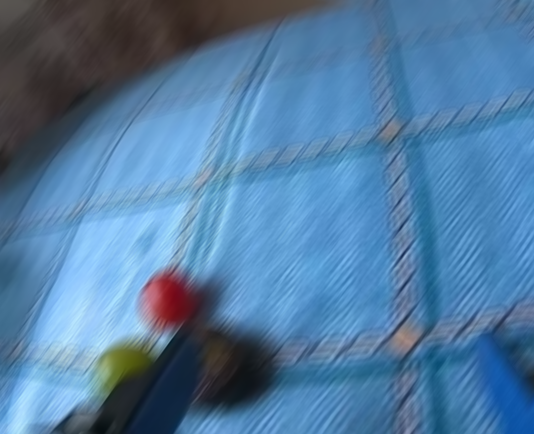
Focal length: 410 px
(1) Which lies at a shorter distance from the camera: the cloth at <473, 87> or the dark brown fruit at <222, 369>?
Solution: dark brown fruit
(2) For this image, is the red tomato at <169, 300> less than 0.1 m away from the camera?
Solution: no
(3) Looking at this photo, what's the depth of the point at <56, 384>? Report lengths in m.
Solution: 0.203
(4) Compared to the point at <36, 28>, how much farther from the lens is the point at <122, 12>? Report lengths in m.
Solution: 0.166
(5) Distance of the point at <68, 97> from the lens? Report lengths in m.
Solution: 0.621
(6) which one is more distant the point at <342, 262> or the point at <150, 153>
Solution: point at <150, 153>
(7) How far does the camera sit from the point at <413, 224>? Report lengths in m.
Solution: 0.179
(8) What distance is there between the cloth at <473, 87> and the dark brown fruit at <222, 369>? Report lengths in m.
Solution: 0.219
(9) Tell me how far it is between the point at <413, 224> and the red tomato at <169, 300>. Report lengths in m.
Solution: 0.120
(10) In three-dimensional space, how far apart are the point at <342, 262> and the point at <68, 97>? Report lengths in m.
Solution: 0.625
